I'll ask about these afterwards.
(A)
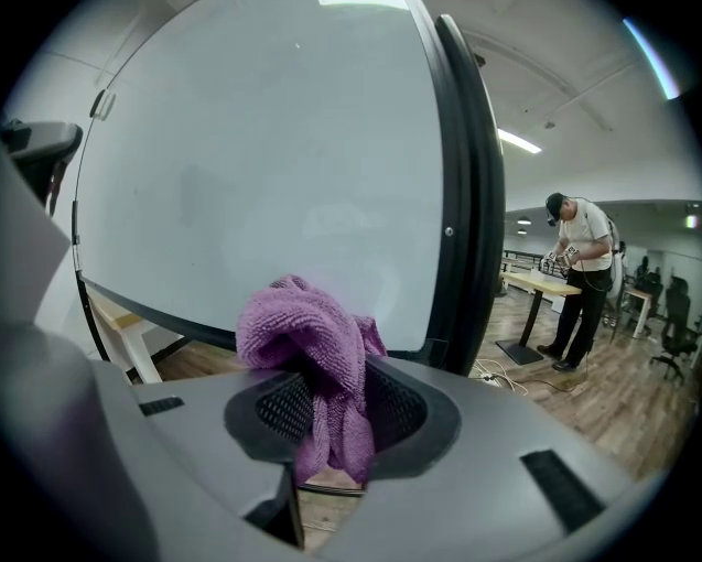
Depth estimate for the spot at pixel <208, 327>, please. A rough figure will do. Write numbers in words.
eleven centimetres
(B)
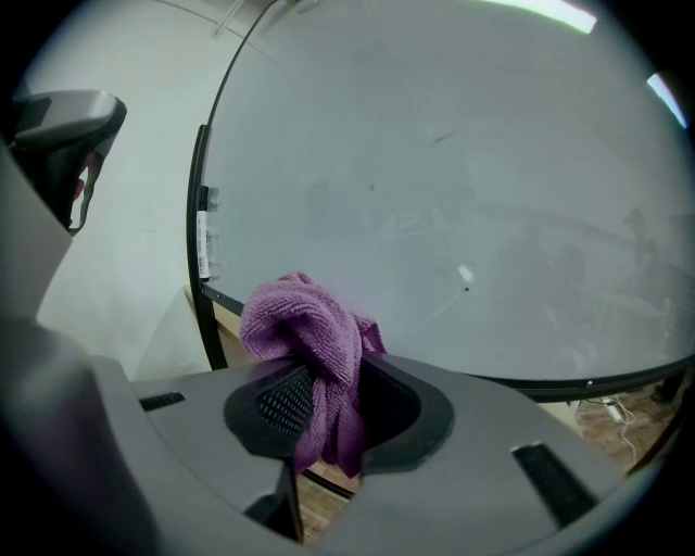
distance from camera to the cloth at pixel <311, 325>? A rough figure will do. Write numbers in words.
eight centimetres
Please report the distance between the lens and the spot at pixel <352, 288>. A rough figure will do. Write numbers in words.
ten centimetres
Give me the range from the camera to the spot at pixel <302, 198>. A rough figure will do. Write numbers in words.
eleven centimetres
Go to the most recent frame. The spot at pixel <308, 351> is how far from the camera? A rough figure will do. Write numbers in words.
nine centimetres
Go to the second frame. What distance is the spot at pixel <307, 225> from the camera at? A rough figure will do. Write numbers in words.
eleven centimetres
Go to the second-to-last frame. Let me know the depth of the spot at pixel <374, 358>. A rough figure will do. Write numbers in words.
nine centimetres
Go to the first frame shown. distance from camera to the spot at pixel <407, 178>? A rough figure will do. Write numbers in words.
eight centimetres
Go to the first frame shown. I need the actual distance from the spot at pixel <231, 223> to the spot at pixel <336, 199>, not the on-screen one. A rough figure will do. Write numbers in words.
eight centimetres
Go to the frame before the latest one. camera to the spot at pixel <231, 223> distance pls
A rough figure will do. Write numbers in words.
ten centimetres
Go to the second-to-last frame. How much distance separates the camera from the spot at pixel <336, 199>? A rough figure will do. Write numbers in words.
nine centimetres
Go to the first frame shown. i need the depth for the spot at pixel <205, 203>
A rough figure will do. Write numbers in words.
ten centimetres
